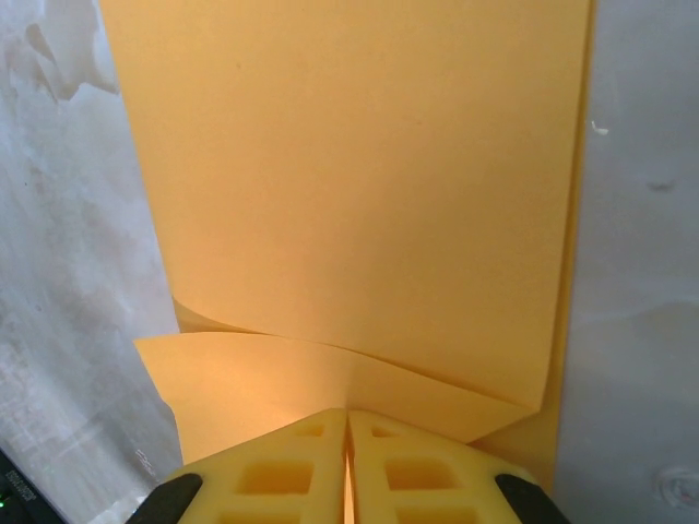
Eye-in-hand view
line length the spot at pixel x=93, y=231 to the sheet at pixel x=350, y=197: 10.2cm.
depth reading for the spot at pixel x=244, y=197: 8.8cm.
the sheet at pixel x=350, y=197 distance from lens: 7.3cm.
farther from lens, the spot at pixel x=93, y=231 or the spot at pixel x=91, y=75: The spot at pixel x=93, y=231.
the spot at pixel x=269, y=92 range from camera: 7.6cm.
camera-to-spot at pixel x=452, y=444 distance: 7.3cm.
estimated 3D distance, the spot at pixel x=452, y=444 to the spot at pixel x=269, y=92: 6.9cm.
